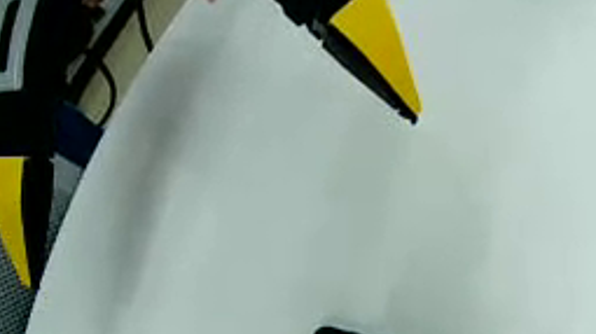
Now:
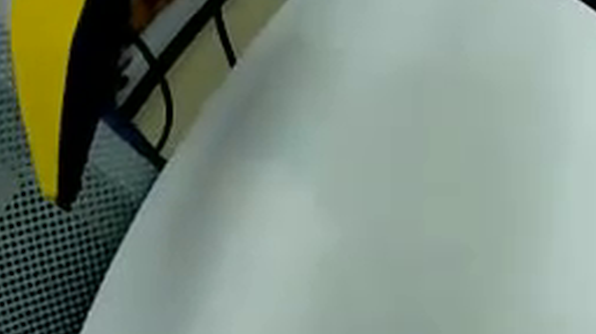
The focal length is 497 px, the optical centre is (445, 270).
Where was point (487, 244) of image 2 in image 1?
[275, 246]
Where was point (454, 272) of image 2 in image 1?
[251, 267]
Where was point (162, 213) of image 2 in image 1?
[81, 216]
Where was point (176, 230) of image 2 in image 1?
[89, 229]
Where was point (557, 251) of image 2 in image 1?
[323, 253]
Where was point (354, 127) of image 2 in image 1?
[202, 147]
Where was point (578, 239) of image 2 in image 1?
[341, 244]
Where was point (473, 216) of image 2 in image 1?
[269, 223]
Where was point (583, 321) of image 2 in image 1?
[332, 308]
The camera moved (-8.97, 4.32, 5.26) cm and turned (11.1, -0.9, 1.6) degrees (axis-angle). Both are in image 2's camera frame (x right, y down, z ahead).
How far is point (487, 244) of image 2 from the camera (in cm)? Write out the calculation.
Same point in image 1: (275, 246)
Lens distortion: too large to triangulate
Depth by eye ~ 16.8 cm
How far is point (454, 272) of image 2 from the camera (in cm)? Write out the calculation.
Same point in image 1: (251, 267)
Lens distortion: too large to triangulate
Depth by eye ~ 16.5 cm
